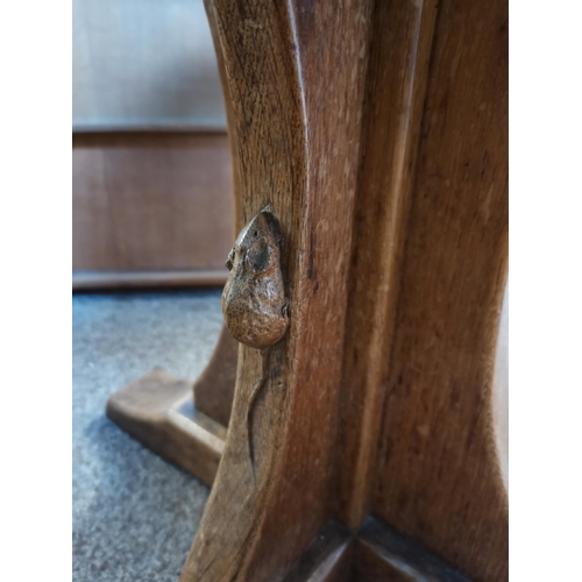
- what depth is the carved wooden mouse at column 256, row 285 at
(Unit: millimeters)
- 366 millimeters.
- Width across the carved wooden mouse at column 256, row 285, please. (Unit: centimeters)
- 2.6 centimeters.
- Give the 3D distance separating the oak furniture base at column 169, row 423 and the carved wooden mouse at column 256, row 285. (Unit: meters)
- 0.230 meters.
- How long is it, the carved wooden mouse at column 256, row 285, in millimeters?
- 62 millimeters.
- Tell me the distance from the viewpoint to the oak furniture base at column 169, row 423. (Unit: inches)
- 22.2 inches.
